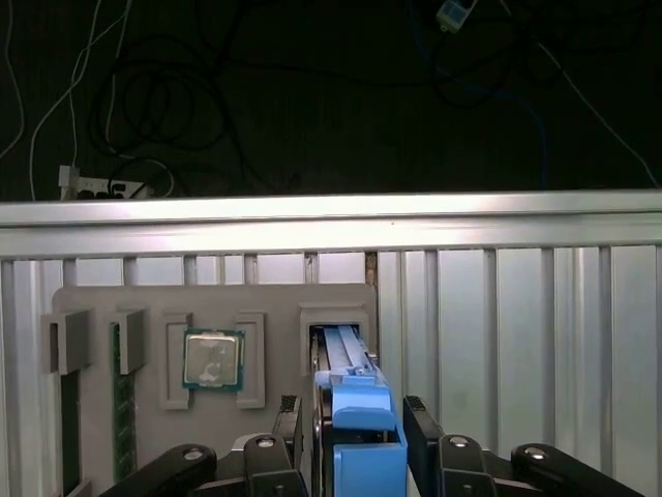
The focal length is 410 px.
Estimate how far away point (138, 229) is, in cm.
26.7
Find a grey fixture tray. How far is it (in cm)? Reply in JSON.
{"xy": [146, 304], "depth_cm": 25.7}
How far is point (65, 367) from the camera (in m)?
0.236
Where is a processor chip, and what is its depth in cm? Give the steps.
Position in the image: (214, 358)
Edges: (184, 358), (243, 361)
Size in the image = √((243 − 184)² + (361 − 358)²) = 59 px
Actual size ≈ 3.6 cm
Distance from the camera = focal length × actual size ÷ size in the image = 410 × 3.6 ÷ 59 = 25.0 cm
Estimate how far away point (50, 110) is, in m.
1.091
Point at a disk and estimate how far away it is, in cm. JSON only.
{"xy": [352, 362], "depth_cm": 16.3}
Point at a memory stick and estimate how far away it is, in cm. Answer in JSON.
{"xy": [122, 415], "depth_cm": 24.2}
